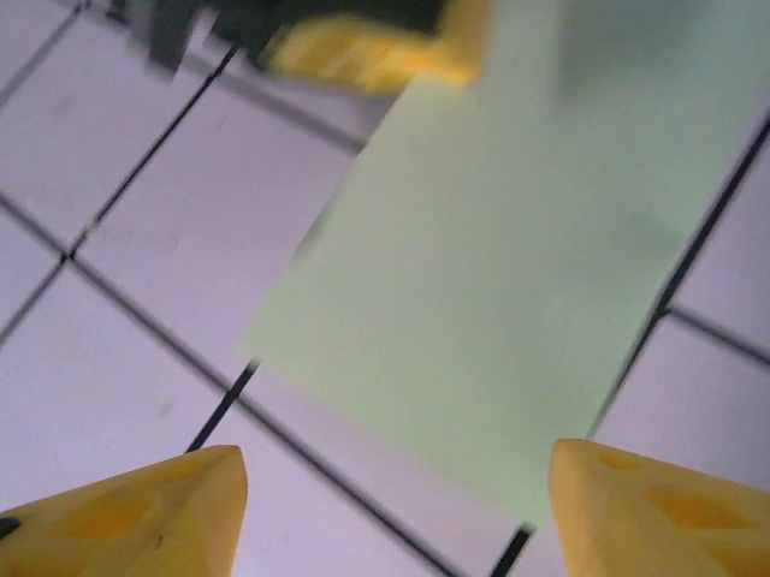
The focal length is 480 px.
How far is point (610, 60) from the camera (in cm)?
17.0
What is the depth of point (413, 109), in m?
0.170
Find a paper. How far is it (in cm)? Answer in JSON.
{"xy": [505, 277], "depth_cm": 15.5}
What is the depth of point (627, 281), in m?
0.147
